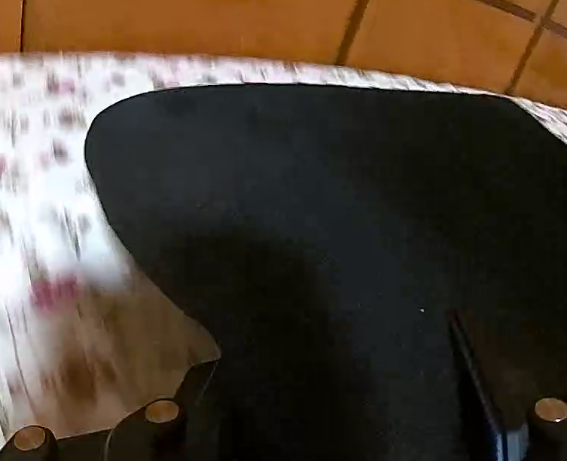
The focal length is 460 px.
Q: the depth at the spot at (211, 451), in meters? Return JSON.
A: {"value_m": 0.08}
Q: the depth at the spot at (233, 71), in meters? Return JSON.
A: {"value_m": 0.45}
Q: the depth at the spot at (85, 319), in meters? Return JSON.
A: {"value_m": 0.21}
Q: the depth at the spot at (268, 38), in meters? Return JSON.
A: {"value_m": 0.50}
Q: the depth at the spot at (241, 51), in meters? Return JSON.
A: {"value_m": 0.50}
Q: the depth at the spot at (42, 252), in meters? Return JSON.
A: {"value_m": 0.23}
